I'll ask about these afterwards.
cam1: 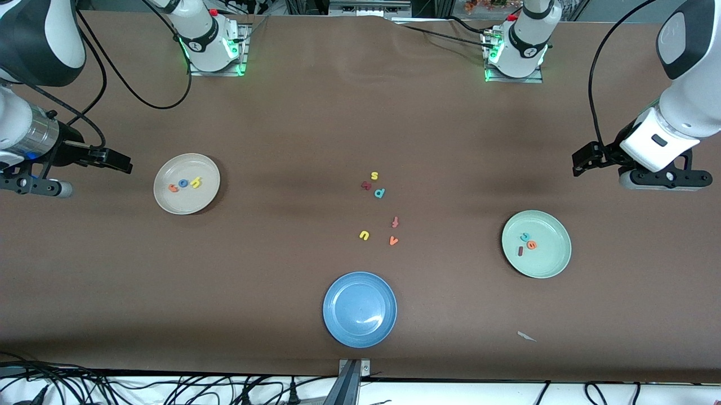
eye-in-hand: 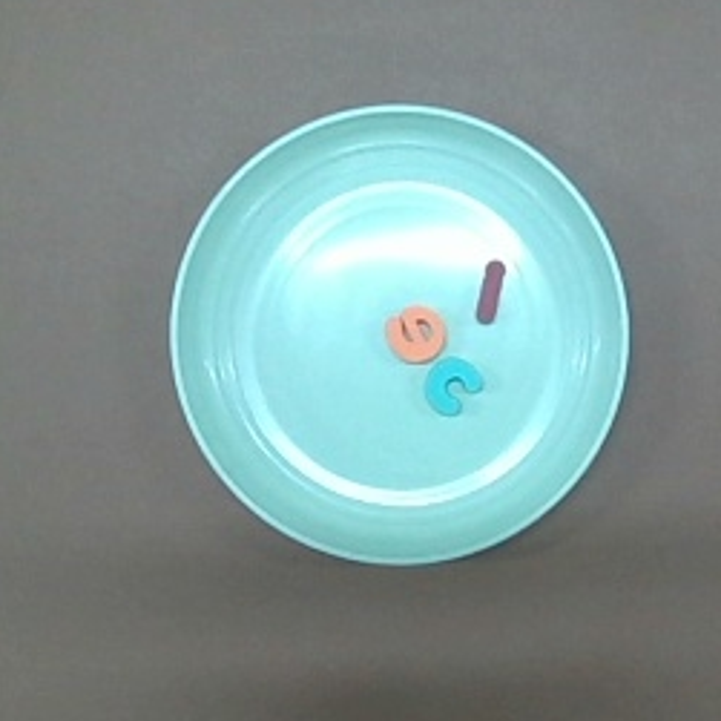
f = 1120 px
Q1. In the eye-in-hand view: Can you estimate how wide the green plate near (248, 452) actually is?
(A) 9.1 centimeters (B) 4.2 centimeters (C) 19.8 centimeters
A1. C

